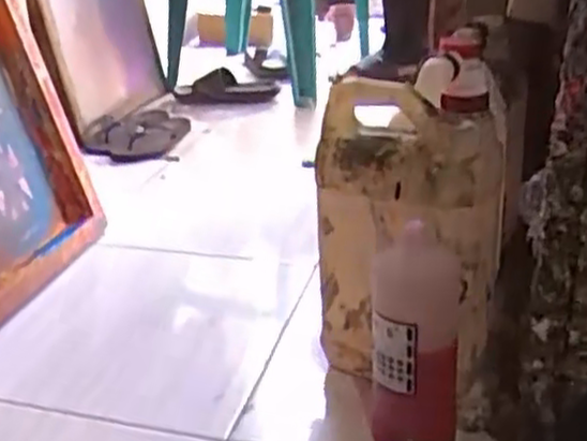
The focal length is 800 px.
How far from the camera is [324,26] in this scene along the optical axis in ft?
7.745

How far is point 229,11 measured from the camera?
282.8cm

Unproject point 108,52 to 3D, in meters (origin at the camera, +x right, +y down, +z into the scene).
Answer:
(-0.465, -0.424, 1.972)

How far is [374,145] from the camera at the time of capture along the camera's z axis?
0.847 meters

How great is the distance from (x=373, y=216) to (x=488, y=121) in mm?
155

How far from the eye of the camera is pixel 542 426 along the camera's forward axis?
0.749 meters

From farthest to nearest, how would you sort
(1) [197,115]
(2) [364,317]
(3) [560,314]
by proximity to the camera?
(1) [197,115] > (2) [364,317] > (3) [560,314]

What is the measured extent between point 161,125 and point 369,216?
3.469ft

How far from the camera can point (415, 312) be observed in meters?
0.809

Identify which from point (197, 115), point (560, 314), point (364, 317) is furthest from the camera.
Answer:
point (197, 115)

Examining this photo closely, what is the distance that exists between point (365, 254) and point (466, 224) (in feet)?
0.374

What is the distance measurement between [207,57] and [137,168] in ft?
3.958

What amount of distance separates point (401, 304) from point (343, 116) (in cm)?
22.3

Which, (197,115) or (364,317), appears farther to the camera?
(197,115)

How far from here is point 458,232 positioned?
815 mm

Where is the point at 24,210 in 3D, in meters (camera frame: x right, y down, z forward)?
(-0.424, -0.015, 1.226)

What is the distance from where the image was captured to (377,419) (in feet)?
2.747

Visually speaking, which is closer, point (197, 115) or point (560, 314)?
point (560, 314)

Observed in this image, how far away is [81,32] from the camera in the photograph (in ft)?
6.183

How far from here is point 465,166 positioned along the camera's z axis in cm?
78.8

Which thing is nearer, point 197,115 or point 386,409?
point 386,409

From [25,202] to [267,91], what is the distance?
2.962ft

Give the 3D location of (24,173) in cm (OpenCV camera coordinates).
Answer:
(-43.0, -7.5, 124.3)
